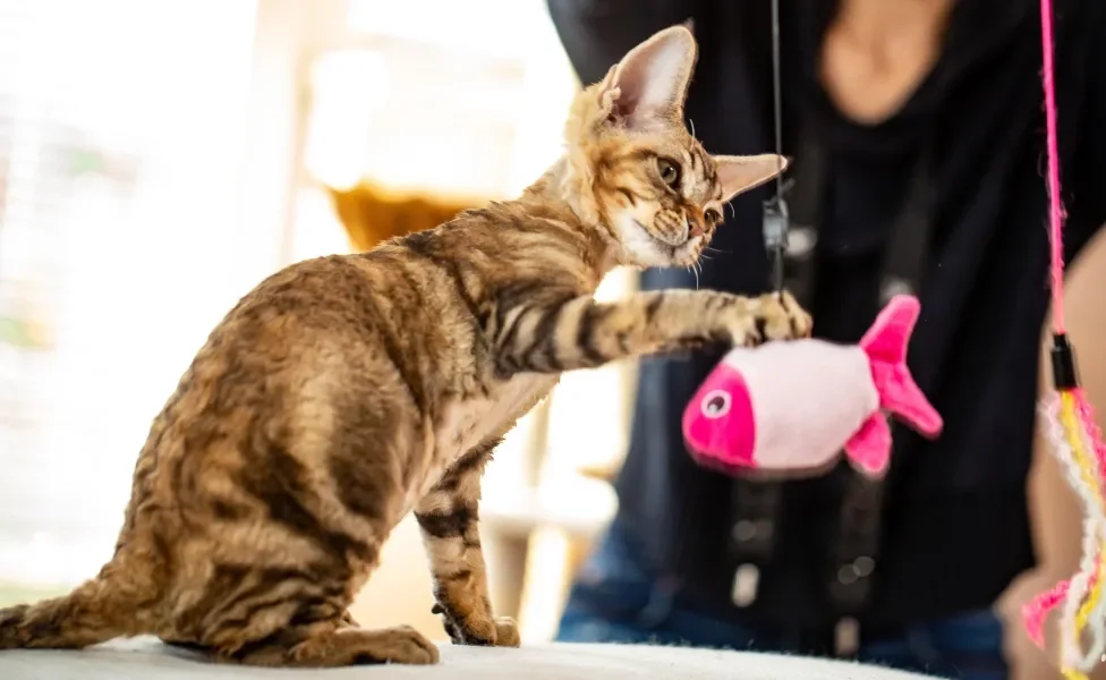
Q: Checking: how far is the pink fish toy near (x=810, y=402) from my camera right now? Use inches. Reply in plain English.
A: The camera is separated from the pink fish toy near (x=810, y=402) by 27.0 inches.
